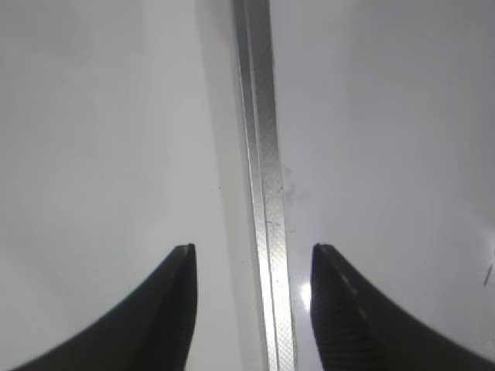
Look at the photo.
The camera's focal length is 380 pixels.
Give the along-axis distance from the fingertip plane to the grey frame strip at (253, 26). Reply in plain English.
Looking down the gripper's axis, the fingertips are behind the grey frame strip at (253, 26) by 3.2 in.

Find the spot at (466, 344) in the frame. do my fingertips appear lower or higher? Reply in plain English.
The fingertips are higher in the frame.

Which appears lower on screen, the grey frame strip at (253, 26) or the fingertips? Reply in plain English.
The fingertips are lower in the photo.

